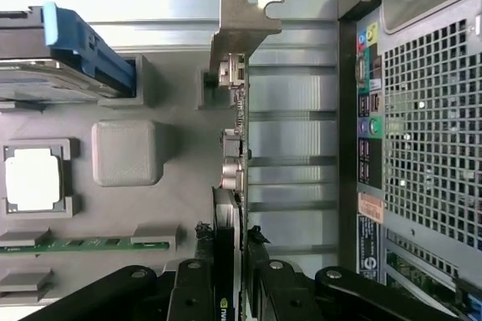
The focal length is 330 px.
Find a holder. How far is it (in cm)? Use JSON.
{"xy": [124, 152], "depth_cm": 13.9}
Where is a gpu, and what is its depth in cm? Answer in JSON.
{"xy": [233, 161], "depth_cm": 15.4}
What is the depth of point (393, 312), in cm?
8.2
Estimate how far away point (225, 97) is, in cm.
25.3
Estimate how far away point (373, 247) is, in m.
0.275
